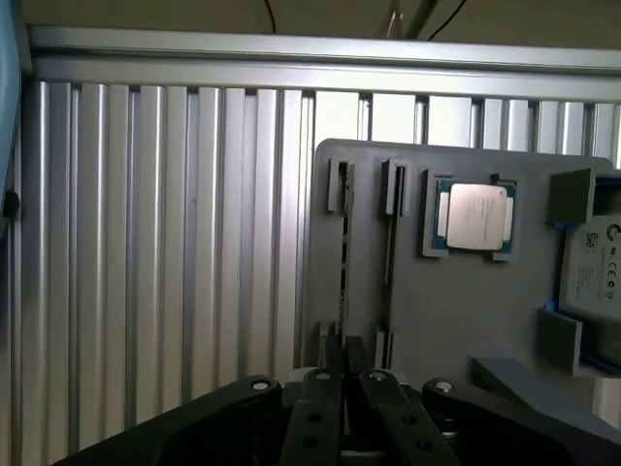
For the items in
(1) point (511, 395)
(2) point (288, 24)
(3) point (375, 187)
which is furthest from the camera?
(2) point (288, 24)

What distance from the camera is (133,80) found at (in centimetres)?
26.2

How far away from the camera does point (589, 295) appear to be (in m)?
0.232

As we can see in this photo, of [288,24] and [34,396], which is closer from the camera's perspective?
[34,396]

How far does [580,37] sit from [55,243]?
1.429 m

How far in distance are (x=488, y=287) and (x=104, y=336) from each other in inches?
10.66

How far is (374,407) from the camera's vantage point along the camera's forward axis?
0.299ft

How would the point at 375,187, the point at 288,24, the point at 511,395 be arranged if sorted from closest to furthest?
1. the point at 511,395
2. the point at 375,187
3. the point at 288,24

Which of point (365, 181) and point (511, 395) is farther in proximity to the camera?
point (365, 181)

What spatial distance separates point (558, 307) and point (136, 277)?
0.967 feet

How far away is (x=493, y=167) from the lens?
0.260 m

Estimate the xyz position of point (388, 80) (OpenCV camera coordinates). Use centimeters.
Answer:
(5.5, -11.0, 26.5)

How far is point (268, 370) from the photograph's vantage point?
269mm

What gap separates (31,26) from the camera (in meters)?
0.257

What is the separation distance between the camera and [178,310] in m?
0.267

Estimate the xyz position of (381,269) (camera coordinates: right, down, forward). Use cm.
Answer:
(4.9, 2.2, 26.1)

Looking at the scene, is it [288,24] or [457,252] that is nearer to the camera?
[457,252]

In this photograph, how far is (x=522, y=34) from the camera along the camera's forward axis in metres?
1.115

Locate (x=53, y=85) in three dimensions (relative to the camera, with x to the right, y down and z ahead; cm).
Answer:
(-17.7, -10.5, 26.1)

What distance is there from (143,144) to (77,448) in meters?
0.221

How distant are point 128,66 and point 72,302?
170 mm

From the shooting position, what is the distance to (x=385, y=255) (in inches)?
10.25

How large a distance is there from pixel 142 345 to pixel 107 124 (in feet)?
0.511
